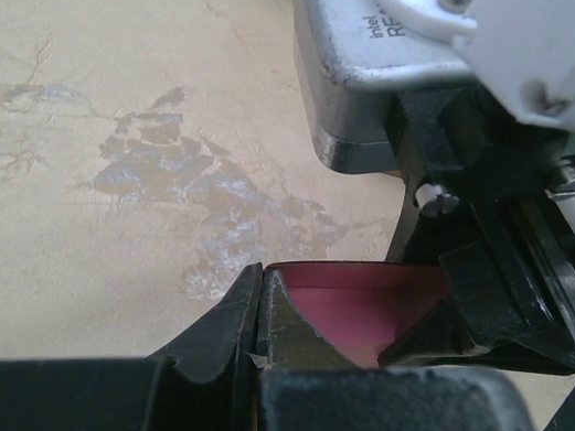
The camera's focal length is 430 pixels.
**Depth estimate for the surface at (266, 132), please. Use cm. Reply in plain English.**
Estimated at 34.1 centimeters.

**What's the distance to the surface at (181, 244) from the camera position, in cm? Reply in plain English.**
The depth is 25.6 centimeters.

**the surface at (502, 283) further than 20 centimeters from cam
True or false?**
False

